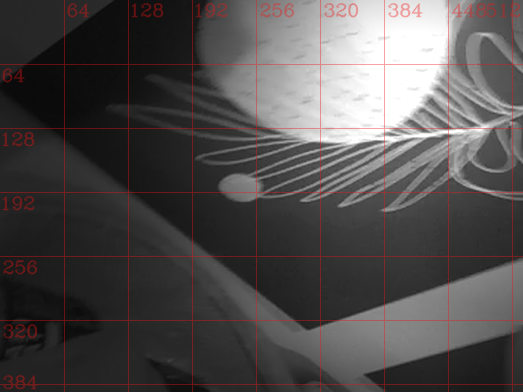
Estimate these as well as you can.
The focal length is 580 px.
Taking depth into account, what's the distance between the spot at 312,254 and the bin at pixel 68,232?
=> ~33.0 cm
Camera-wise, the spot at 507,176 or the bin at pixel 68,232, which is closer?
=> The bin at pixel 68,232
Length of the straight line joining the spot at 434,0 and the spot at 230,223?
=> ~27.8 cm
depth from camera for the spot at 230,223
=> ~54.4 cm
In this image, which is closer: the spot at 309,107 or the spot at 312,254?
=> The spot at 309,107
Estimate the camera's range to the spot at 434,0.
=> ~35.8 cm
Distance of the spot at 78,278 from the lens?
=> ~30.6 cm
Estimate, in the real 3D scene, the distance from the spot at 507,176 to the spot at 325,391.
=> ~38.3 cm
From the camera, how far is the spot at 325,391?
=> ~72.5 cm
